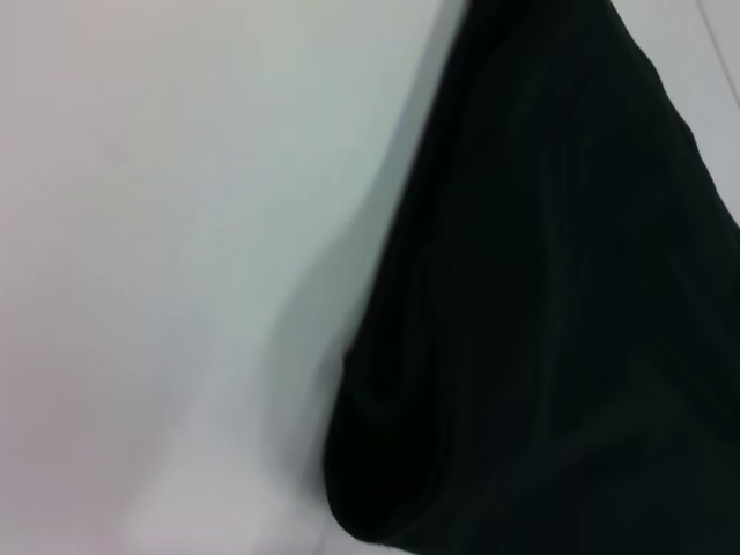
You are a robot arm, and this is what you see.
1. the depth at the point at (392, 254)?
About 8.0 inches from the camera.
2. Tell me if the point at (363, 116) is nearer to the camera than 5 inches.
No.
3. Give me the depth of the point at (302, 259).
Estimated at 7.1 inches.
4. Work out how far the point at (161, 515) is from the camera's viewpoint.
It's 6.0 inches away.
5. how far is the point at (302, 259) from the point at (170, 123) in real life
It's about 1.9 inches.
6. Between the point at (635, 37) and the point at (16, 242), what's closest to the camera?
the point at (16, 242)
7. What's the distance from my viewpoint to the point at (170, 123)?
Looks like 5.9 inches.
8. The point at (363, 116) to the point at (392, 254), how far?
Best guess: 1.6 inches.
